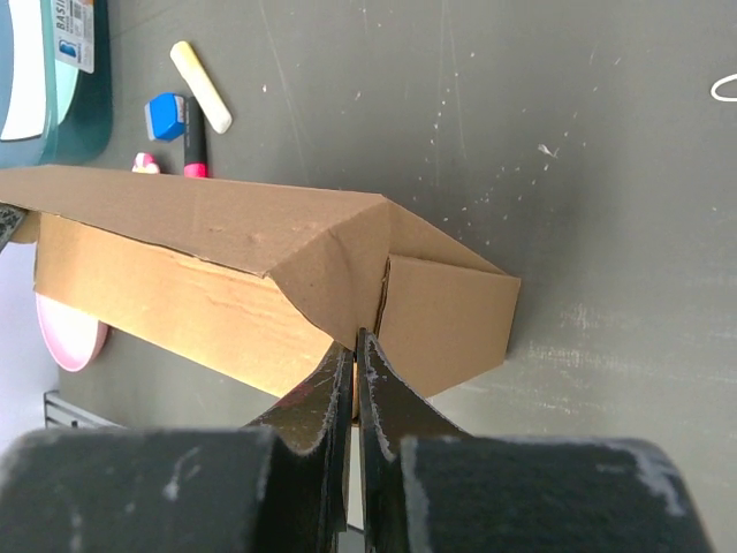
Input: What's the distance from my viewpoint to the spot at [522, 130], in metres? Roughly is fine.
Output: 0.30 metres
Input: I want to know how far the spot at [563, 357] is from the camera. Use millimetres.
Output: 291 millimetres
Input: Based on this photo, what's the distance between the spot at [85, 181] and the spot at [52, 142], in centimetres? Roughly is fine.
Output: 38 centimetres
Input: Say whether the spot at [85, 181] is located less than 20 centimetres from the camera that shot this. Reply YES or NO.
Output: NO
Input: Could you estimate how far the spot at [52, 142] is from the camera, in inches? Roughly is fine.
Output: 21 inches
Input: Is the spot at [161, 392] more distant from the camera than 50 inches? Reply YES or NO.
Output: NO
